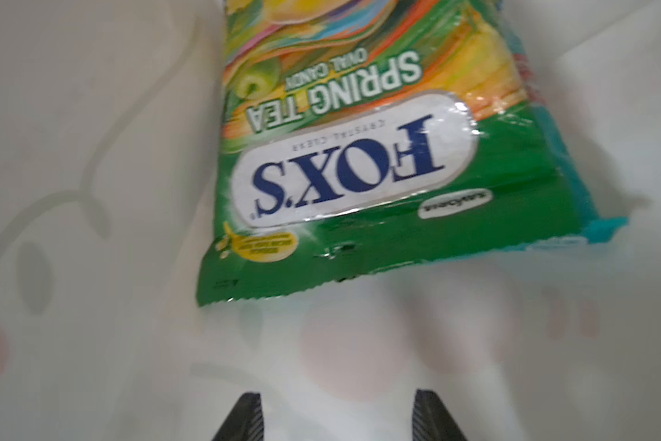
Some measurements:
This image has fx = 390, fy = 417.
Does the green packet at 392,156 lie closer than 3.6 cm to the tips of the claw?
no

